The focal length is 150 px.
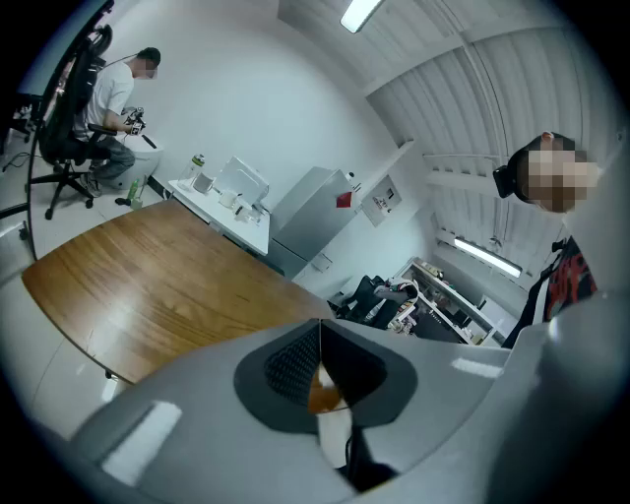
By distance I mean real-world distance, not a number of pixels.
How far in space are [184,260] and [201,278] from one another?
7.7 centimetres

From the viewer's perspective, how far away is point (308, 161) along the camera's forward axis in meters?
1.588

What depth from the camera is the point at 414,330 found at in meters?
1.938

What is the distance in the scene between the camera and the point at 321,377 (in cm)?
38.1

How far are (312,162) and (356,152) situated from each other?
0.611 m

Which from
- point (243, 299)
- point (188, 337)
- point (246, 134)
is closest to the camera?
point (188, 337)

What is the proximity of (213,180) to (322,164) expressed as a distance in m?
1.325

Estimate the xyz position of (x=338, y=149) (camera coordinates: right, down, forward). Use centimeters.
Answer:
(26.6, -124.1, 160.1)

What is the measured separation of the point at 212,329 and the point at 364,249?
2.155 meters

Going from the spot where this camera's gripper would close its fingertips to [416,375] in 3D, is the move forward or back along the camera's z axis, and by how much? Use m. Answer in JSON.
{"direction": "back", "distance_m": 0.062}

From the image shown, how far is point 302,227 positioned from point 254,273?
819mm

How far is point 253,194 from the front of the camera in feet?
3.006

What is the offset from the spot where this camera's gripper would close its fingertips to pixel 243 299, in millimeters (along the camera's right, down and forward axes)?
(-245, 108, 335)

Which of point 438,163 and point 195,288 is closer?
point 195,288

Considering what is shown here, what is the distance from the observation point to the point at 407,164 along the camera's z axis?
1.773m

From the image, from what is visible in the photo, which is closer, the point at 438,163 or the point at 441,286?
the point at 438,163

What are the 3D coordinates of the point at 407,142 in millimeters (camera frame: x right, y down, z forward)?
(1356, -1624, 1729)

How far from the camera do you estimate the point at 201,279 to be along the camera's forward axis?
0.369 m

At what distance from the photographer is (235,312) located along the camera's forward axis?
38.3cm

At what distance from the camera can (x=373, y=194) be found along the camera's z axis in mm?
1844

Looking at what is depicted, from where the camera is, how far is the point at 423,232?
8.369 feet

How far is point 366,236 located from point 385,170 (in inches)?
37.60

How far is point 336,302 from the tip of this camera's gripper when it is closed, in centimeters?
257.5

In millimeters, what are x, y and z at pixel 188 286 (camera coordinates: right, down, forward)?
(-337, 96, 316)

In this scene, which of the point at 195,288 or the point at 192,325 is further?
the point at 195,288

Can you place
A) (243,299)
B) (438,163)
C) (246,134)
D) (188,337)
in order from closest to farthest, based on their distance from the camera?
(188,337), (243,299), (246,134), (438,163)

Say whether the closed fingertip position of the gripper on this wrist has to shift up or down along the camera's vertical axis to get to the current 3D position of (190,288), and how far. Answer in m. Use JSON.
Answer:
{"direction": "down", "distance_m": 0.048}
